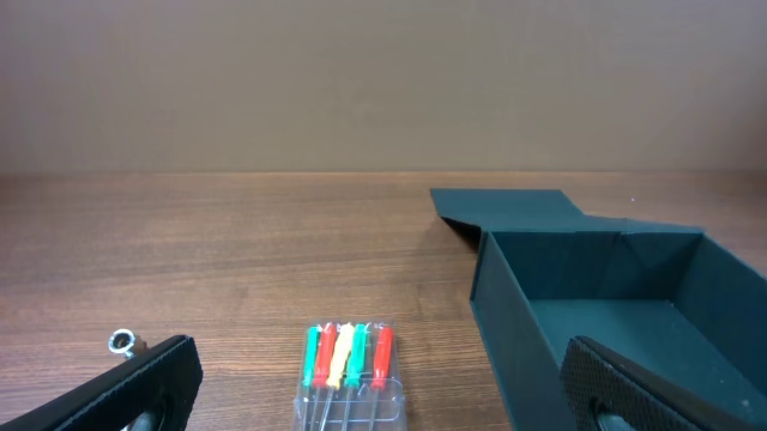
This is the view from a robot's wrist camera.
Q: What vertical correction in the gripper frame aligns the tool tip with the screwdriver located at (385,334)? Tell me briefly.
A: Move the gripper 14.9 cm down.
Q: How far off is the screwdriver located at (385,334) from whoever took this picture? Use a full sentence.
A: The screwdriver located at (385,334) has a depth from the camera of 31.1 cm.
